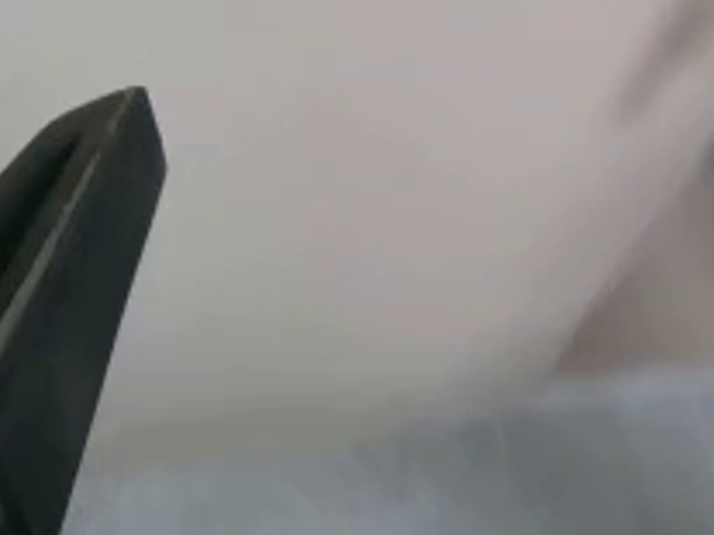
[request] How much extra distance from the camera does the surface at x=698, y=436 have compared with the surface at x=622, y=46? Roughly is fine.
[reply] My estimate is 55 cm.
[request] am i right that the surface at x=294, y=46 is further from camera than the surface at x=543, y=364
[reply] No.
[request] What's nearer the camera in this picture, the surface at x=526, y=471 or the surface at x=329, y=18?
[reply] The closer one is the surface at x=329, y=18.
